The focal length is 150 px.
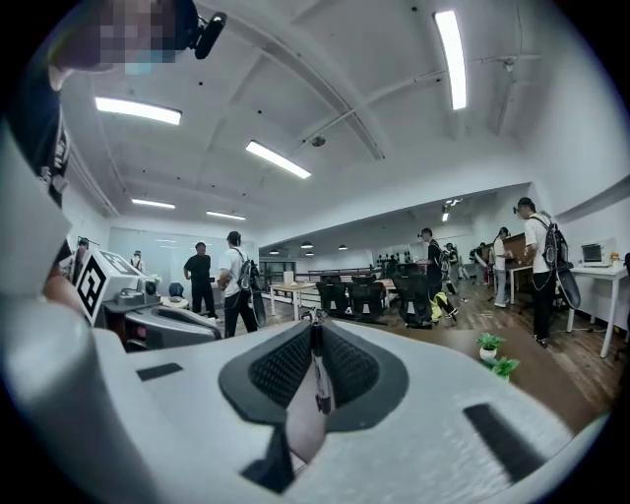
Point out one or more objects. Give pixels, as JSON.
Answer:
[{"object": "thin dark pen", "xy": [322, 392]}]

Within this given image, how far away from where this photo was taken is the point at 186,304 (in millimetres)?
1457

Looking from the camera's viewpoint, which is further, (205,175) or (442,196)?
(205,175)

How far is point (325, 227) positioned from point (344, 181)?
4.130 ft

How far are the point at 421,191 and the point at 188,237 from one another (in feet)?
21.584

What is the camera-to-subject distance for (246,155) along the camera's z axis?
9.533 feet

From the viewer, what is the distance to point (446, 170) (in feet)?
6.474

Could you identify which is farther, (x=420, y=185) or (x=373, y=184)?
(x=373, y=184)

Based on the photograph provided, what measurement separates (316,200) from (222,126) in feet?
9.253

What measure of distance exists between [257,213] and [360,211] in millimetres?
4478

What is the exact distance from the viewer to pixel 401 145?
2.430 metres

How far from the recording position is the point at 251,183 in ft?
13.231

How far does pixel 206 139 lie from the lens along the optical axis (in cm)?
221.2

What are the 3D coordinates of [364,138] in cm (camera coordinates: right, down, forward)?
(90.6, -205.6, 234.1)

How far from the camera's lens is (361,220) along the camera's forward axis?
3.246 meters

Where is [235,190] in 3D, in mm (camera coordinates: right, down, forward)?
(-2619, -1872, 4313)

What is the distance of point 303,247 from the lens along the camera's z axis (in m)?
5.657

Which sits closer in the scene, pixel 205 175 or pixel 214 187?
pixel 205 175
